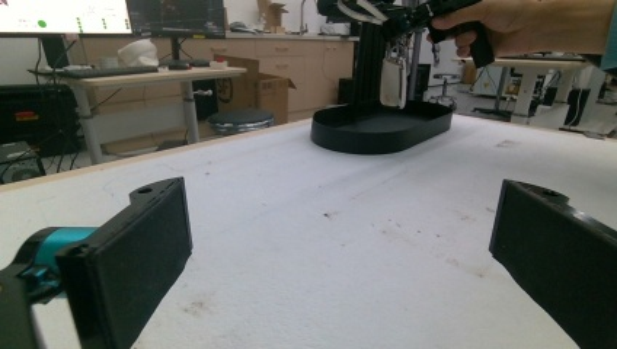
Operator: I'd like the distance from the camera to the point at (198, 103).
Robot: Estimated at 89.4 in.
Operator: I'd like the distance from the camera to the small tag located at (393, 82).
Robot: Estimated at 16.3 in.
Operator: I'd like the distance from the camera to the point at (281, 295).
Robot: Estimated at 7.3 in.
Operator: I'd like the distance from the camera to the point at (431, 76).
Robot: Estimated at 147.8 in.
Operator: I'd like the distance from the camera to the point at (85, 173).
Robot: Estimated at 13.7 in.
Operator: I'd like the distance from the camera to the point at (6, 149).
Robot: Estimated at 53.5 in.
